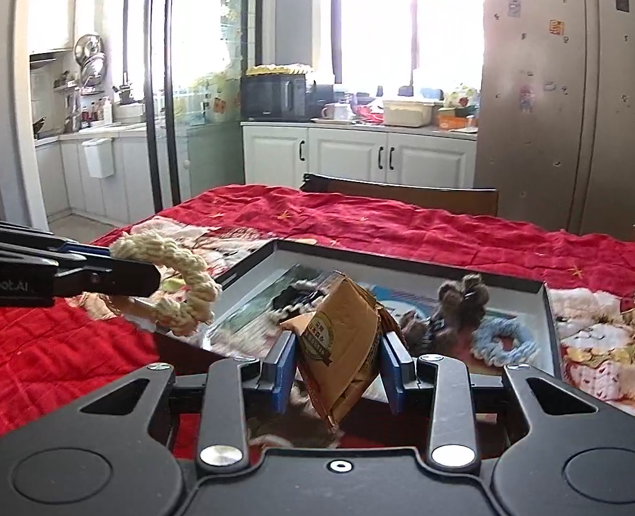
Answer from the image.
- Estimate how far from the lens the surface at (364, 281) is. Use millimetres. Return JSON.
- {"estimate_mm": 438}
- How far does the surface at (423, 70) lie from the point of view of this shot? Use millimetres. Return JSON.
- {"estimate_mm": 2040}
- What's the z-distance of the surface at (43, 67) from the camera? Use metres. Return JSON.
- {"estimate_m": 2.986}
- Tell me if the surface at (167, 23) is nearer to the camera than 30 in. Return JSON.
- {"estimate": false}
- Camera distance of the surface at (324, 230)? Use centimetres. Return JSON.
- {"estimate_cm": 60.9}
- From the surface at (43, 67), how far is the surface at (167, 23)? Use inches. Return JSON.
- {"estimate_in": 102.4}
